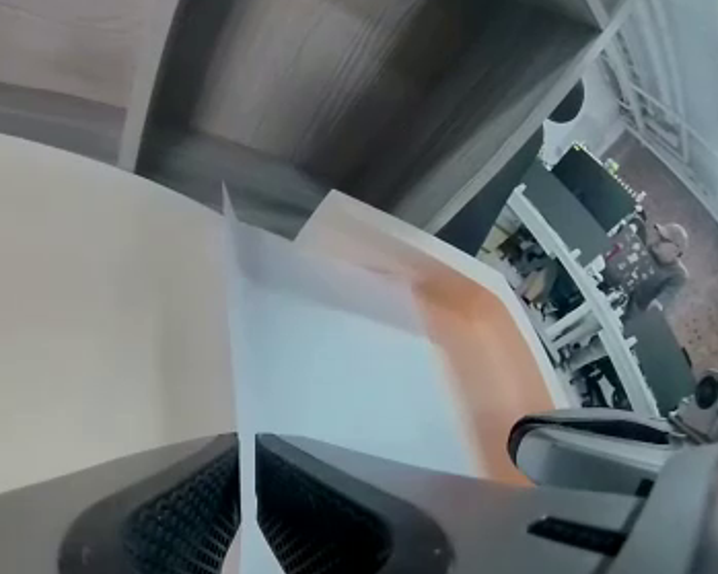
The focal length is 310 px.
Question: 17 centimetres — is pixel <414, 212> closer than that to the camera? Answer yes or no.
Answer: no

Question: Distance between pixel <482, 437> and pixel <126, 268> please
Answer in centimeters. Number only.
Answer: 29

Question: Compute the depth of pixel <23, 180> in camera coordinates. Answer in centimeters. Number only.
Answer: 10

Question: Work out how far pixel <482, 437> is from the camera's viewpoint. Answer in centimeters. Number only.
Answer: 26

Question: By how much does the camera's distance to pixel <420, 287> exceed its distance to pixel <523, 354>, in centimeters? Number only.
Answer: 4

